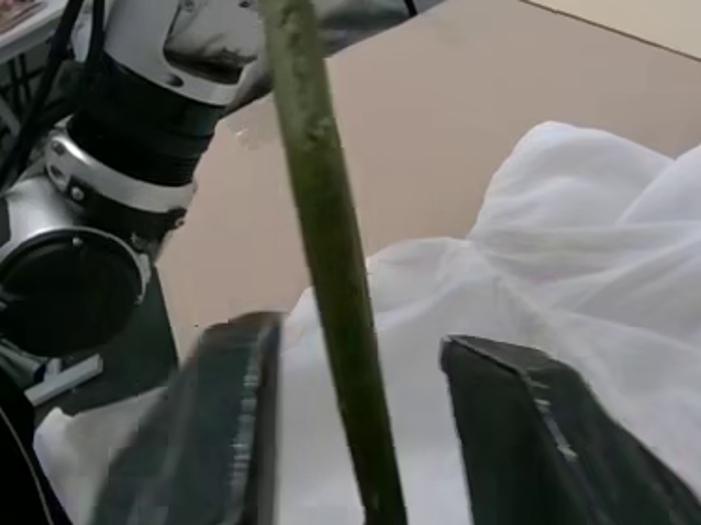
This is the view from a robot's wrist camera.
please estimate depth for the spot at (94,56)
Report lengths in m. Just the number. 0.282
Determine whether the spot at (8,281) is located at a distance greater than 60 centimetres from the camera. Nope.
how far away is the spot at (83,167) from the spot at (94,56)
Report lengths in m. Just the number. 0.046
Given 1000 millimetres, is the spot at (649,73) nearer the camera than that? Yep.
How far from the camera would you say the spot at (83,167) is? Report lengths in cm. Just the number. 30.2
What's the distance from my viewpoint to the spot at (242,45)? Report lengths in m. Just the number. 0.285
